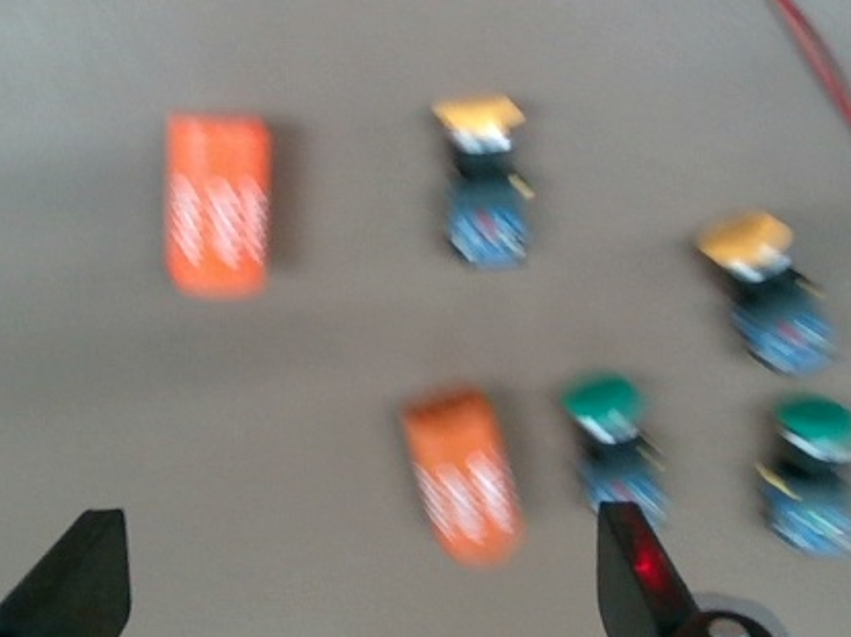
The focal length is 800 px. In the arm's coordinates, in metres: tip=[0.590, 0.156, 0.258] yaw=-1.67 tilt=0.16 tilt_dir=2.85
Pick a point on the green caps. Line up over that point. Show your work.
Green caps: at (607, 428)
Where the gripper would land: (413, 219)
Error right in the picture ≈ 0.100 m
Error up in the picture ≈ -0.104 m
Picture right, in the arm's axes = (cos(yaw), sin(yaw)) = (cos(-1.67), sin(-1.67)) = (-0.099, -0.995)
Picture up, in the arm's axes = (-sin(yaw), cos(yaw)) = (0.995, -0.099)
Move = error right × picture right + error up × picture up = 0.100 × (-0.099, -0.995) + (-0.104) × (0.995, -0.099) = (-0.113, -0.089) m
Target = tip + move = (0.590, 0.156) + (-0.113, -0.089) = (0.477, 0.067) m
Distance to move = √((-0.113)² + (-0.089)²) = 0.144 m
Already lined up (within 0.02 m)? 0.144 ≥ 0.02, so no
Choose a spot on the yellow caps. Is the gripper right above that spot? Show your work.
Yellow caps: at (482, 181)
Where the gripper would land: (413, 219)
Error right in the picture ≈ 0.035 m
Error up in the picture ≈ 0.025 m
Picture right, in the arm's axes = (cos(yaw), sin(yaw)) = (cos(-1.67), sin(-1.67)) = (-0.099, -0.995)
Picture up, in the arm's axes = (-sin(yaw), cos(yaw)) = (0.995, -0.099)
Move = error right × picture right + error up × picture up = 0.035 × (-0.099, -0.995) + 0.025 × (0.995, -0.099) = (0.021, -0.037) m
Target = tip + move = (0.590, 0.156) + (0.021, -0.037) = (0.611, 0.119) m
Distance to move = √(0.021² + (-0.037)²) = 0.043 m
Lined up (within 0.02 m)? 0.043 ≥ 0.02, so no
